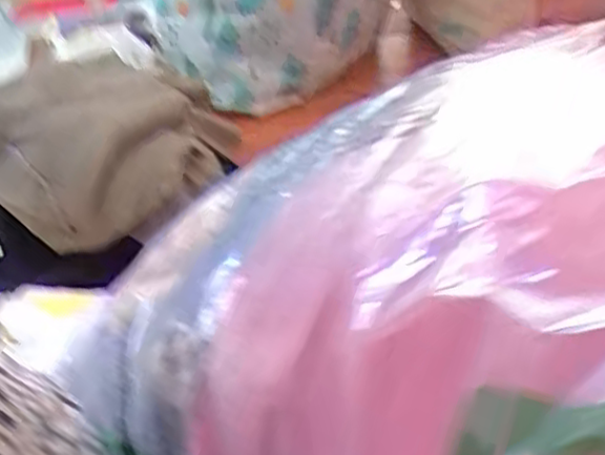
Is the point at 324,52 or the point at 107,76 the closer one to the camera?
the point at 107,76

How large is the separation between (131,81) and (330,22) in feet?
1.291

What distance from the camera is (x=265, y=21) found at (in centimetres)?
126.3

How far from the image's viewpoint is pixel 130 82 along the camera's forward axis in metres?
0.992

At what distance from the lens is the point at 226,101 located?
1.291m

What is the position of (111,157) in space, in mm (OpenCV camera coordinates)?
(-225, -83, 917)

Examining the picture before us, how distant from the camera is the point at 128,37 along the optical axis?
1.348 m

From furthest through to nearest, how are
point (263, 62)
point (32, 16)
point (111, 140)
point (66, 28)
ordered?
1. point (32, 16)
2. point (66, 28)
3. point (263, 62)
4. point (111, 140)

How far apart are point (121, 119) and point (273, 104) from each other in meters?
0.400

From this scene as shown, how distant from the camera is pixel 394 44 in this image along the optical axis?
1515 mm

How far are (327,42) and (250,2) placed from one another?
0.138m

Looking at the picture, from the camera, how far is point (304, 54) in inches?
50.56

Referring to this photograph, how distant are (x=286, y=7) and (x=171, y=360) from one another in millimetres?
1063

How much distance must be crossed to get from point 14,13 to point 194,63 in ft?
5.648

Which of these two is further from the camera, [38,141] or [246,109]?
[246,109]

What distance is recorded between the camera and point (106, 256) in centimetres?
90.3

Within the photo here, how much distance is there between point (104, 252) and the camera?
2.964 feet

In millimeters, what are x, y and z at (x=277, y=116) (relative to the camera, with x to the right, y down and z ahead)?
(-41, -186, 1301)

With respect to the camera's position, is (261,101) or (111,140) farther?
(261,101)

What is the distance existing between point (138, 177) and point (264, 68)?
0.452 meters

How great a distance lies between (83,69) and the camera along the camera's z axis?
3.322 ft

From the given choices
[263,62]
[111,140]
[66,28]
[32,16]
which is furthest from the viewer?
[32,16]

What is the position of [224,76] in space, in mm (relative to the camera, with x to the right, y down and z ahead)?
(-129, -249, 1281)
